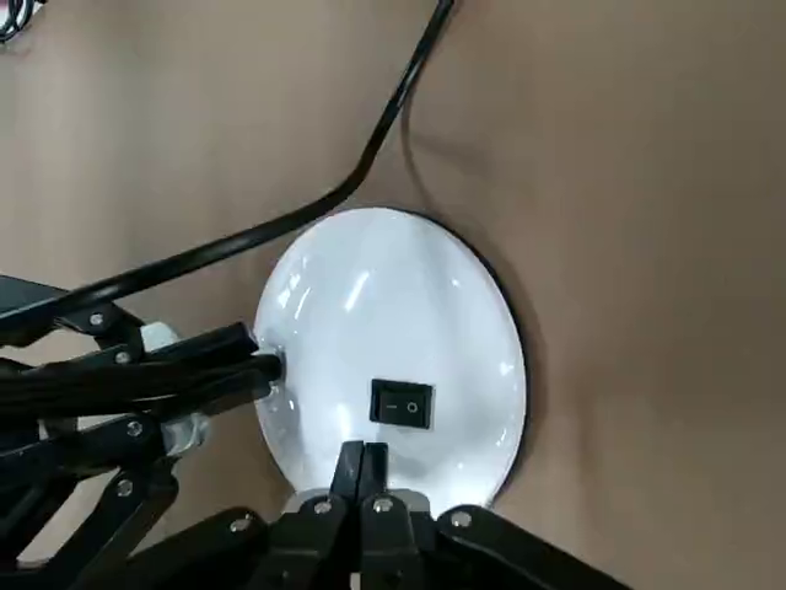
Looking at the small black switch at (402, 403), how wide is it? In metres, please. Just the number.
0.02
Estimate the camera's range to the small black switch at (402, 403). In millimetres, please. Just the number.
183
